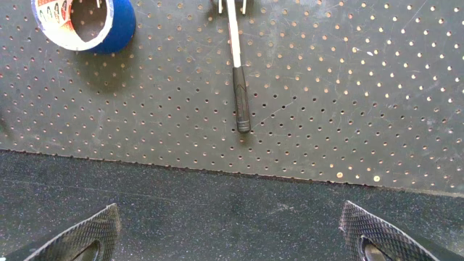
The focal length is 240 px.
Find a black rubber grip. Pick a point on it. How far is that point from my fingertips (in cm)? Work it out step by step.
Where the fingertips would meet: at (231, 205), depth: about 9.9 cm
Black rubber grip: at (242, 112), depth: about 31.5 cm
Ahead = object depth - fingertip depth = 31.5 - 9.9 = 21.6 cm
Right of the fingertips: about 1.6 cm
Down from the fingertips: about -5.8 cm
Total distance = sqrt(ahead^2 + right^2 + down^2) = sqrt(21.6^2 + 1.6^2 + (-5.8)^2) = 22.4 cm
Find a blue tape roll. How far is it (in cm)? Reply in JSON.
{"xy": [59, 28], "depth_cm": 27.8}
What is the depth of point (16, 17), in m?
0.312
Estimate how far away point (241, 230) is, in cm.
26.8
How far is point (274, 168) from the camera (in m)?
0.340
